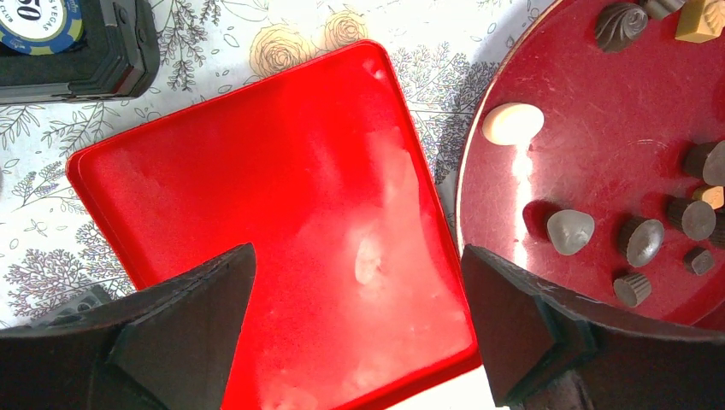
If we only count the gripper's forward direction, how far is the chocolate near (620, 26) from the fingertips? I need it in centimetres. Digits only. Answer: 15.1
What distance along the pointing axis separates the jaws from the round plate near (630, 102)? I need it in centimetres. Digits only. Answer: 13.9
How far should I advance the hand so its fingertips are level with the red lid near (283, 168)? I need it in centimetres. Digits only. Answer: 8.9
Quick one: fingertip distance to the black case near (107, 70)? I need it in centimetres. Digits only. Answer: 14.0
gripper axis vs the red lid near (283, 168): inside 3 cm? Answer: no
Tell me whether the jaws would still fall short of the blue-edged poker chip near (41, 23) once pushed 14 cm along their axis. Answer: no
